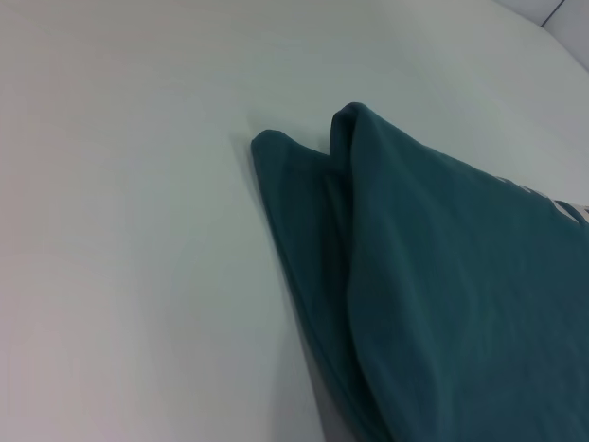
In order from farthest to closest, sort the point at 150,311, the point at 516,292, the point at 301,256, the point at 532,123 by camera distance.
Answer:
the point at 532,123 → the point at 516,292 → the point at 301,256 → the point at 150,311

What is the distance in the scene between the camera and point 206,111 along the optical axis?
1.121ft

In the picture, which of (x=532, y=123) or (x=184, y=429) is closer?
(x=184, y=429)

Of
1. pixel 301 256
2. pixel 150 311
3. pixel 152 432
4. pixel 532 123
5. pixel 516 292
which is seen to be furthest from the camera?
pixel 532 123

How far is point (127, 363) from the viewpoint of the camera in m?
0.20

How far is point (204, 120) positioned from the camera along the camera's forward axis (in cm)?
33.4

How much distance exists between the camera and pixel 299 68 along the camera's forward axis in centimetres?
45.1

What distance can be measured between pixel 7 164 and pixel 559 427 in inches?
11.30

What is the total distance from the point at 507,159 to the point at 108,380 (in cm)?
44.8

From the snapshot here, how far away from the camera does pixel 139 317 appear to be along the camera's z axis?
0.22 meters

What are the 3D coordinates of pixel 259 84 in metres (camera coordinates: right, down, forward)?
(-0.024, -0.094, 0.400)

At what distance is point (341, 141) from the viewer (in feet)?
1.16

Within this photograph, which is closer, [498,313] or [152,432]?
[152,432]

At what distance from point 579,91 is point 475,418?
80.9 centimetres

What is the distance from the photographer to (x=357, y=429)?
0.24 metres

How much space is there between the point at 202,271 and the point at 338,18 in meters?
0.41

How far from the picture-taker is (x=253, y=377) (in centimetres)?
22.7

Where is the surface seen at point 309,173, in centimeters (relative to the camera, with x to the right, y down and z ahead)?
(0.9, -2.8, 34.2)

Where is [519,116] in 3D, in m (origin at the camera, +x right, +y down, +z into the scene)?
(0.251, -0.117, 0.656)

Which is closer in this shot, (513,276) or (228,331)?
(228,331)

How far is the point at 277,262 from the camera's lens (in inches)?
11.08

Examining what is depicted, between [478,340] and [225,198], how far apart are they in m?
0.15

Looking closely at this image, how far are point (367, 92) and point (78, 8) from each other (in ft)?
0.78
